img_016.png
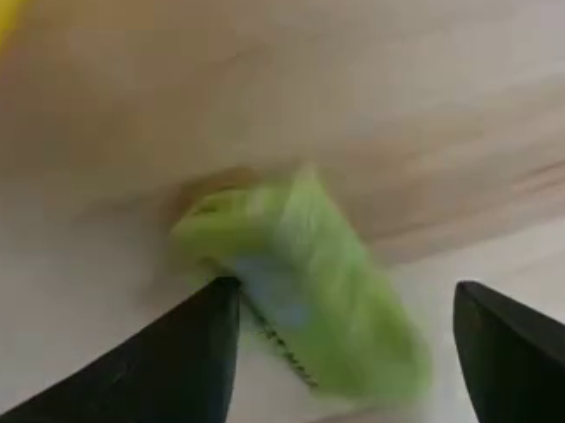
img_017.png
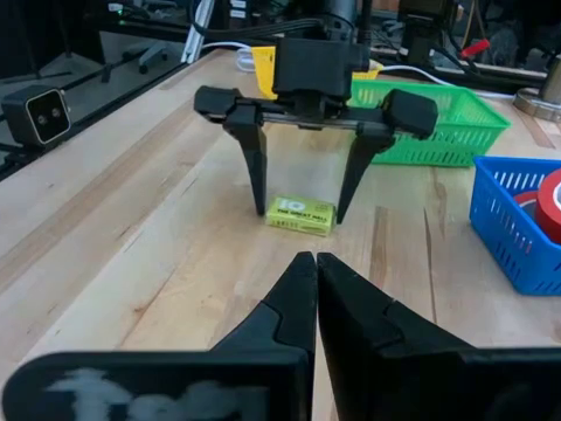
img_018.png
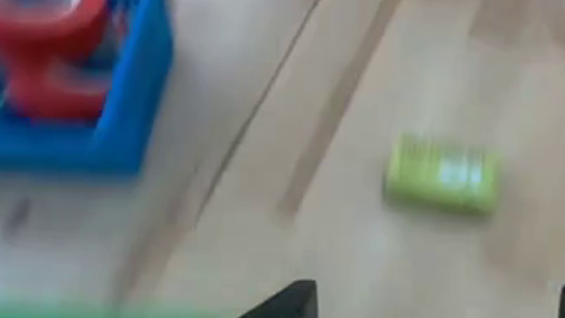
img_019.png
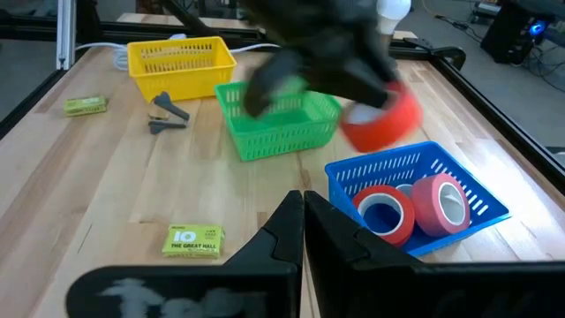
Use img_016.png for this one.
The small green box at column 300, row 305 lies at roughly 4.4 inches from the camera.
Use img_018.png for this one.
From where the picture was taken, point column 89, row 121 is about 11.2 inches away.
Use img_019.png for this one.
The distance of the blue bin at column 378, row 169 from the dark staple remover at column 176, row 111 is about 11.4 inches.
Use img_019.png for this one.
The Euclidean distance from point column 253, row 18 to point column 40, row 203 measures 11.4 inches.
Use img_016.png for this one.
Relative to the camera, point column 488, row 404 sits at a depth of 3.5 inches.
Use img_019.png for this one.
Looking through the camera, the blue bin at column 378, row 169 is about 13.0 inches away.
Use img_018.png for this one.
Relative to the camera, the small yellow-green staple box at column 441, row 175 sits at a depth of 9.5 inches.
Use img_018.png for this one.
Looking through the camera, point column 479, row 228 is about 9.4 inches away.
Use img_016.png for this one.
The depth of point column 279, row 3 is 3.7 inches.
